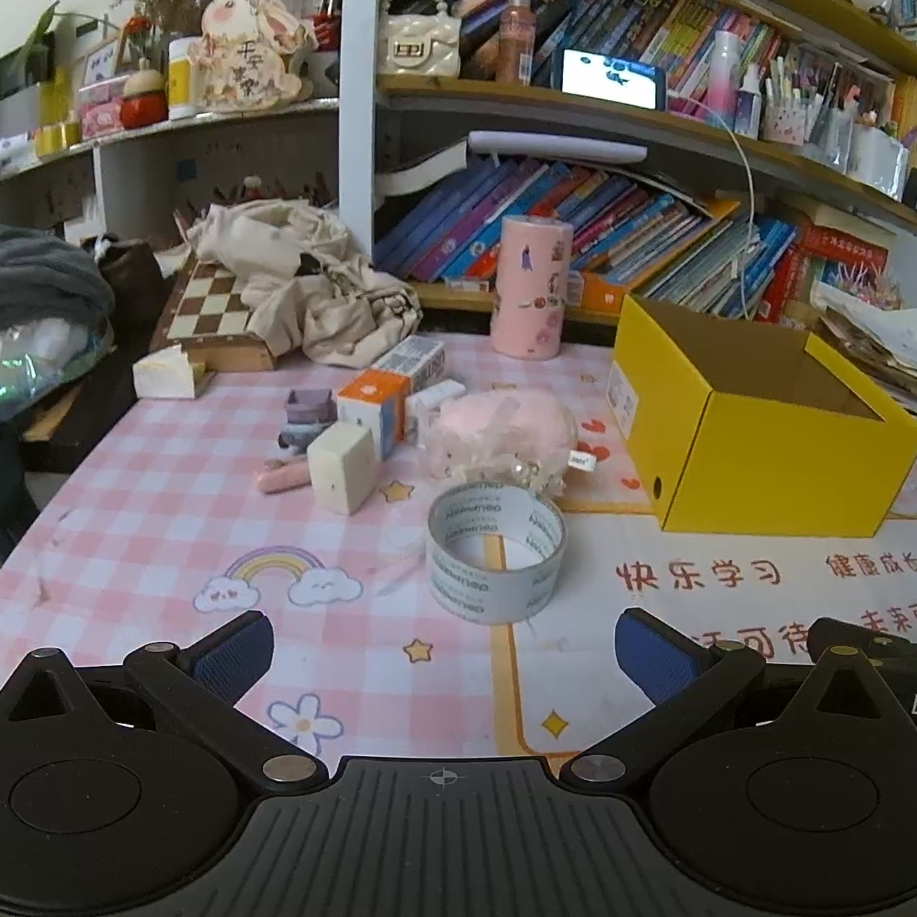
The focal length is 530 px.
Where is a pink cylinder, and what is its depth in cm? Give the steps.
Pixel: (530, 286)
Opposite edges: (495, 284), (568, 291)
Span in the image = √((568 − 495)² + (291 − 284)²) = 73 px
Real span ≈ 8.4 cm
Distance = focal length × real span / span in the image = 530 × 8.4 / 73 = 61.0 cm
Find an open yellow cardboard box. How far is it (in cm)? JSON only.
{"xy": [791, 452], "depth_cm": 32.1}
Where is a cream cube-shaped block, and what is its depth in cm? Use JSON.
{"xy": [341, 468], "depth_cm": 34.5}
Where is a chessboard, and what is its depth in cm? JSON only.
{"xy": [212, 311], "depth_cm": 53.4}
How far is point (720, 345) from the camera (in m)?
0.490
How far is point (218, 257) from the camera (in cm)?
49.2
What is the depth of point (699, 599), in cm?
32.1
